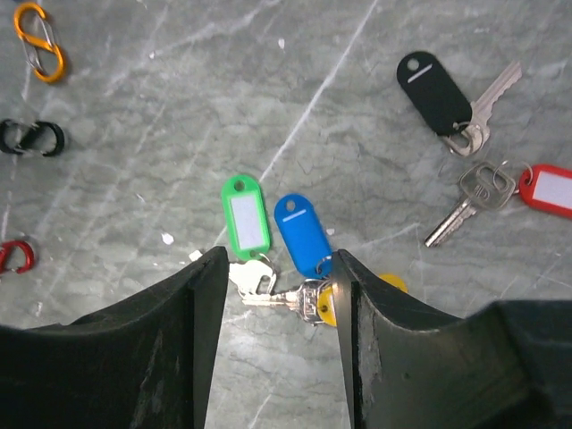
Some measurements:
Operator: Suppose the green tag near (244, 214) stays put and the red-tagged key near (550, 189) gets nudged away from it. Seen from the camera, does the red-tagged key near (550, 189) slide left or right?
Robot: Right.
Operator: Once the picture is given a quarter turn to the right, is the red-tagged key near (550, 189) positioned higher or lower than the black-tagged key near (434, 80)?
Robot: Lower.
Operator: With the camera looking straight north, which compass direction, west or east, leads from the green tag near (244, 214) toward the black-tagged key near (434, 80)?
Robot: East.
